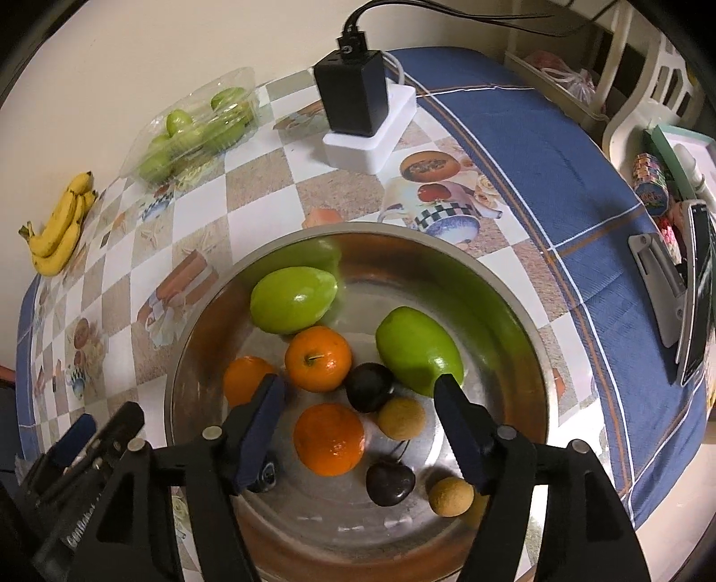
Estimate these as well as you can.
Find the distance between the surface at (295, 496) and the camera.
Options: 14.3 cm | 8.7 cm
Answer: 14.3 cm
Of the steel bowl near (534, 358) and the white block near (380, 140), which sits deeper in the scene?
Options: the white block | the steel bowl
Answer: the white block
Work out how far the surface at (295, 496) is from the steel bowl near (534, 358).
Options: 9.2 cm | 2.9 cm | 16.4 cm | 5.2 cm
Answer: 16.4 cm
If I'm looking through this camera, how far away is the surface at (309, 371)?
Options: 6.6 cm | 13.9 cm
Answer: 13.9 cm
